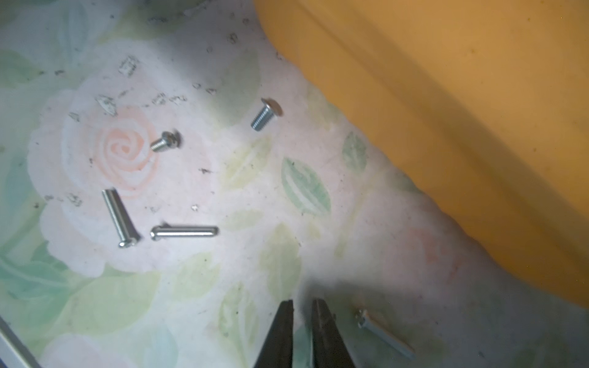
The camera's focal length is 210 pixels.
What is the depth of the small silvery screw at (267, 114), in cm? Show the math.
True size: about 1.6 cm
Endpoints: (262, 128), (274, 100)
Size in the image = sqrt((274 - 262)^2 + (128 - 100)^2) = 30 px
Depth = focal length * true size / size in the image = 210 * 1.6 / 30 = 11.2 cm
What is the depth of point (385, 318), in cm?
10.8
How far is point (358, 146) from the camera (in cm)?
11.5
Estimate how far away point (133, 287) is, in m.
0.114
